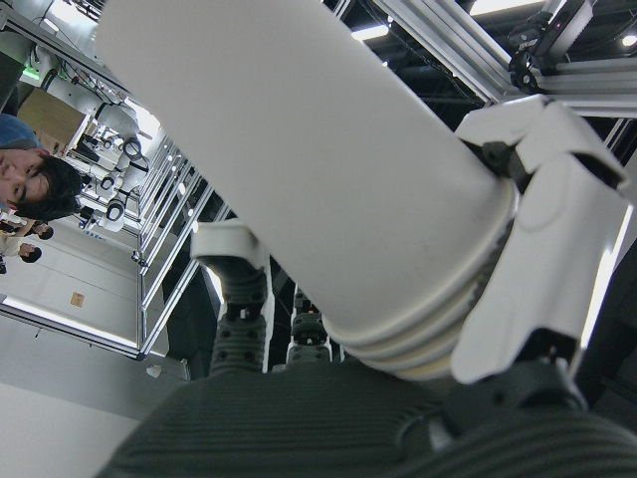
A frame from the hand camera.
- Which sits closer to the camera, pixel (179, 60) or pixel (244, 240), in this frame?
= pixel (179, 60)
- Is pixel (310, 51) less than 2 inches from the camera? (Y/N)
= N
- I'd like the distance from the camera to pixel (191, 132). Answer in inches. Digits only.
= 4.7
